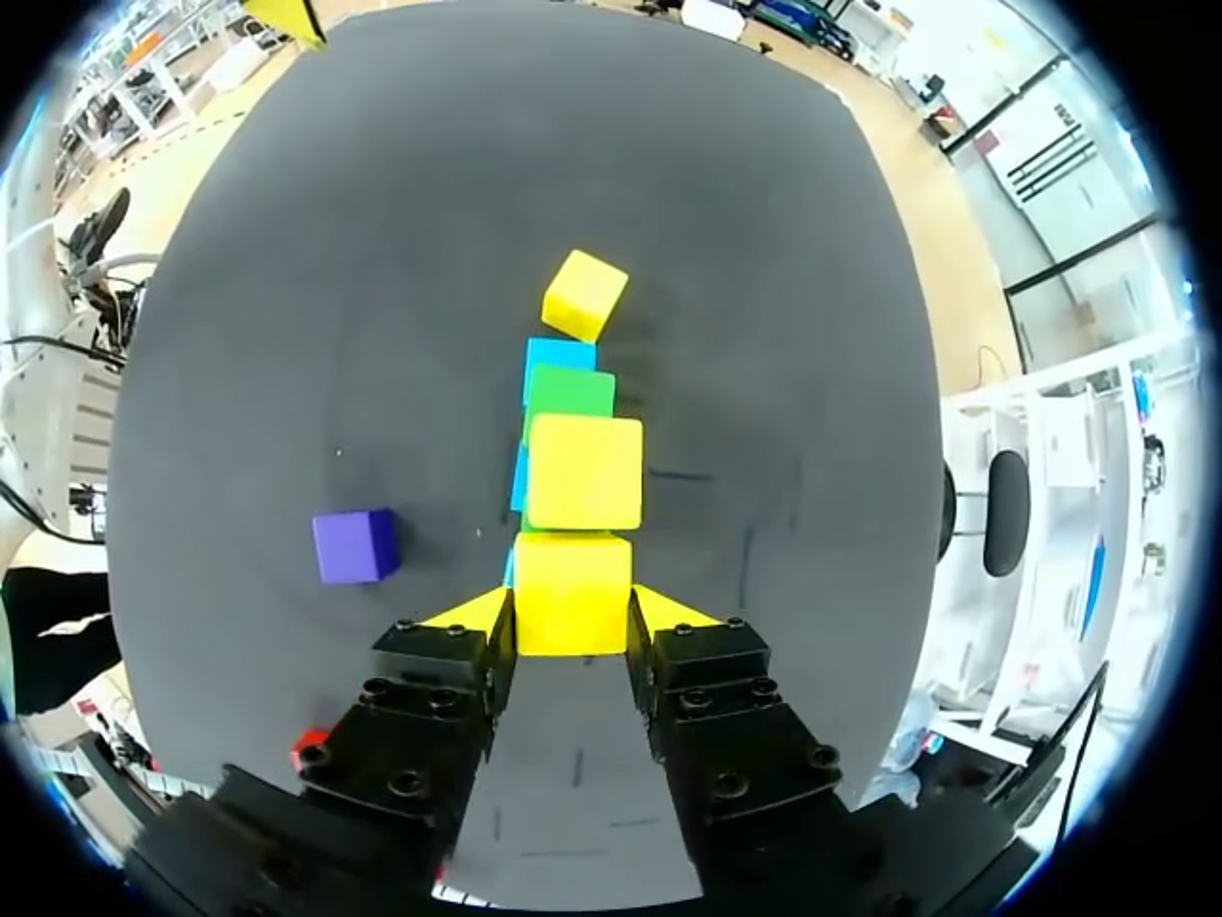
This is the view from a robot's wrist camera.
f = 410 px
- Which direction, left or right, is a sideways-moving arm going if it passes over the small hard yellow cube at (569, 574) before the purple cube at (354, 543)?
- Left
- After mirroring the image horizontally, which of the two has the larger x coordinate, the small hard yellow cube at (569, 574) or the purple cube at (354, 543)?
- The purple cube
